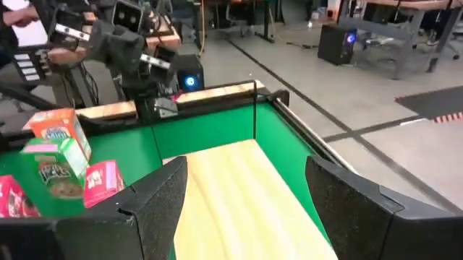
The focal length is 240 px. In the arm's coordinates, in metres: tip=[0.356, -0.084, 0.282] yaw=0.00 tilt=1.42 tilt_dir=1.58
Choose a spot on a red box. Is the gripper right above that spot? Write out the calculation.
Red box: pixel (103, 177)
Where the gripper would land: below the image
Gap right in the image ≈ -0.189 m
Gap up in the image ≈ 0.163 m
Image right, in the arm's axes = (cos(yaw), sin(yaw)) = (cos(0.00), sin(0.00)) = (1.000, 0.000)
Image up, in the arm's axes = (-sin(yaw), cos(yaw)) = (0.000, 1.000)
Move = gap right × image right + gap up × image up = -0.189 × (1.000, 0.000) + 0.163 × (0.000, 1.000) = (-0.189, 0.163) m
New position = tip + move = (0.356, -0.084) + (-0.189, 0.163) = (0.167, 0.079) m
Length of the move = √((-0.189)² + 0.163²) = 0.250 m
Lined up (within 0.02 m)? 0.250 ≥ 0.02, so no
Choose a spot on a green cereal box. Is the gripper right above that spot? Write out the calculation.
Green cereal box: pixel (55, 156)
Where the gripper would land: below the image
Gap right in the image ≈ -0.308 m
Gap up in the image ≈ 0.234 m
Image right, in the arm's axes = (cos(yaw), sin(yaw)) = (cos(0.00), sin(0.00)) = (1.000, 0.000)
Image up, in the arm's axes = (-sin(yaw), cos(yaw)) = (0.000, 1.000)
Move = gap right × image right + gap up × image up = -0.308 × (1.000, 0.000) + 0.234 × (0.000, 1.000) = (-0.308, 0.234) m
New position = tip + move = (0.356, -0.084) + (-0.308, 0.234) = (0.048, 0.150) m
Length of the move = √((-0.308)² + 0.234²) = 0.387 m
Lined up (within 0.02 m)? 0.387 ≥ 0.02, so no
